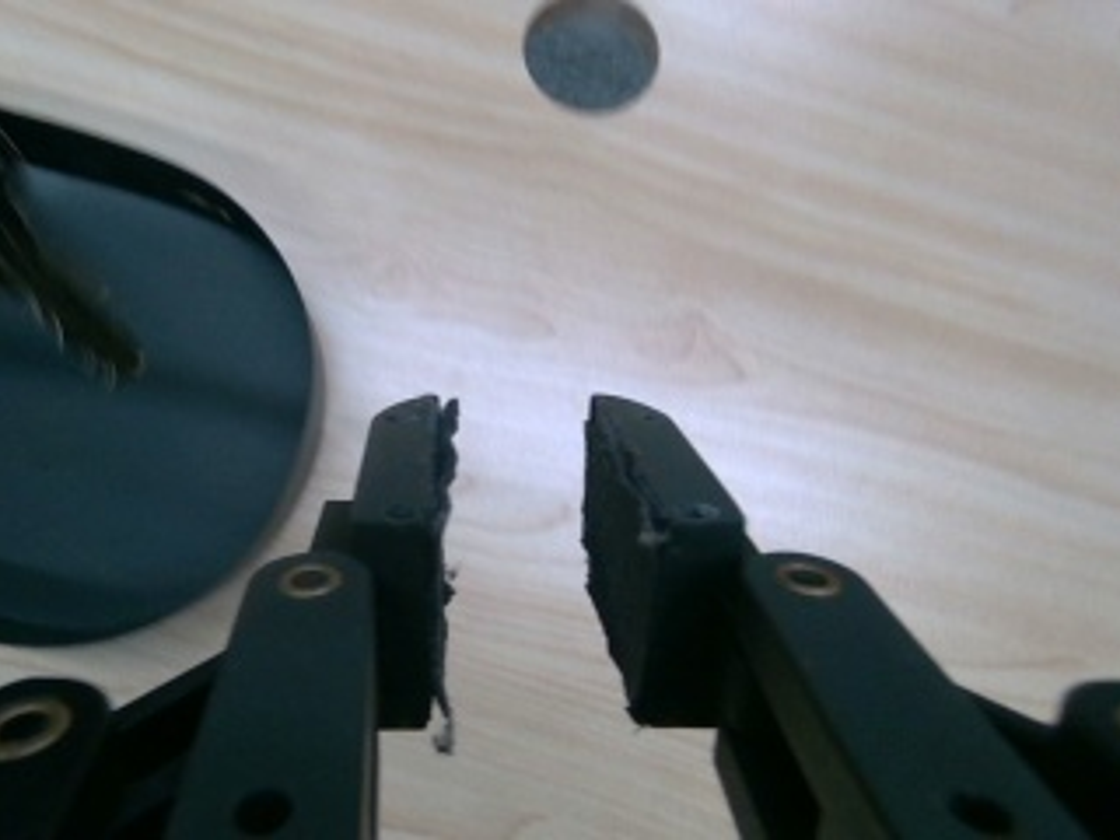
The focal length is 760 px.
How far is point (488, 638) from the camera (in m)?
0.246
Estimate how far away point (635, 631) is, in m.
0.083
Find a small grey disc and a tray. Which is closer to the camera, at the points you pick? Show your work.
Small grey disc: at (589, 54), depth ~ 27.4 cm
Tray: at (68, 474), depth ~ 24.8 cm
Comparison: 24.8 < 27.4
Closer to the camera: tray
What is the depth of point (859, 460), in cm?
25.8
